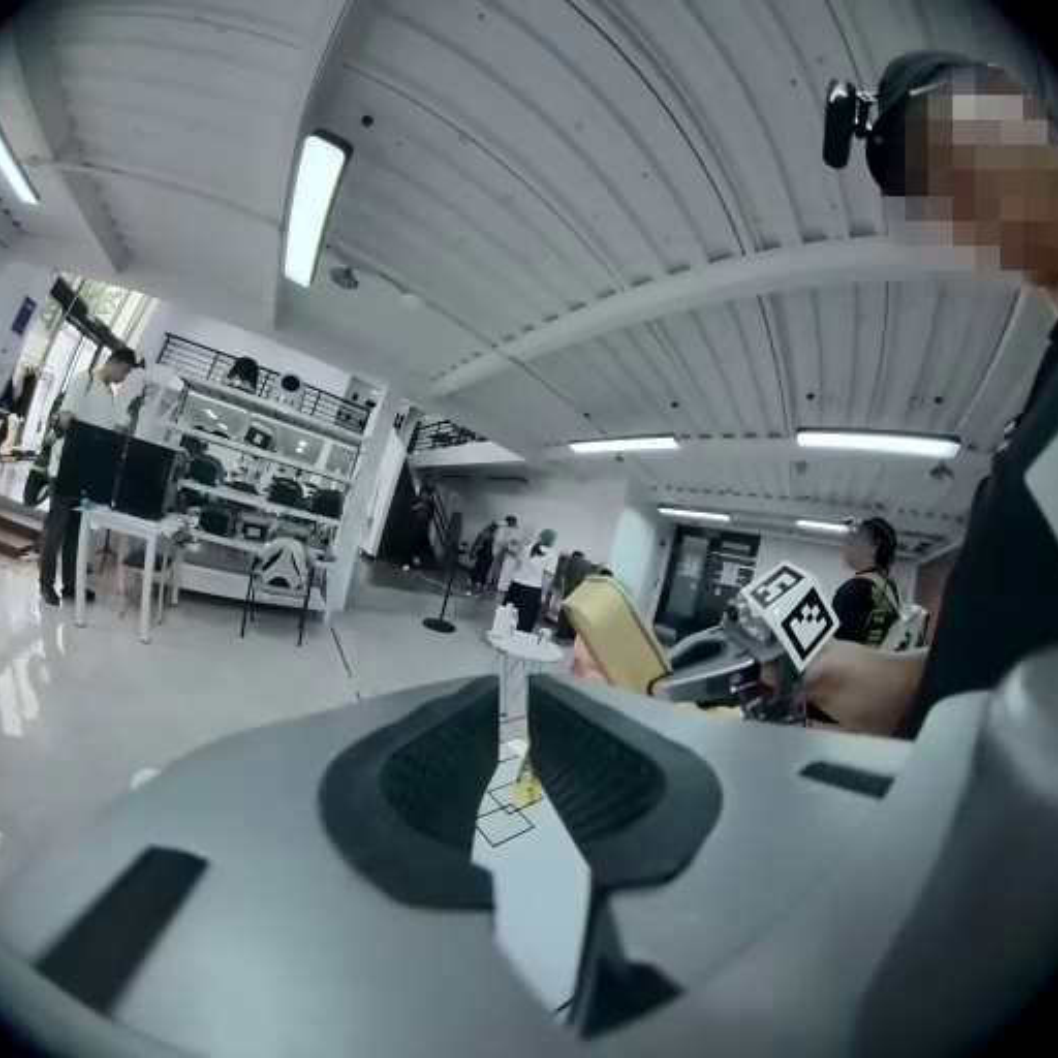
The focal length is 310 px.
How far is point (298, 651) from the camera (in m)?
2.00
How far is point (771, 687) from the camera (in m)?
0.22
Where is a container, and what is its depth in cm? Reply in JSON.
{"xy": [616, 631], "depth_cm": 28.9}
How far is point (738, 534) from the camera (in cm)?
426.2
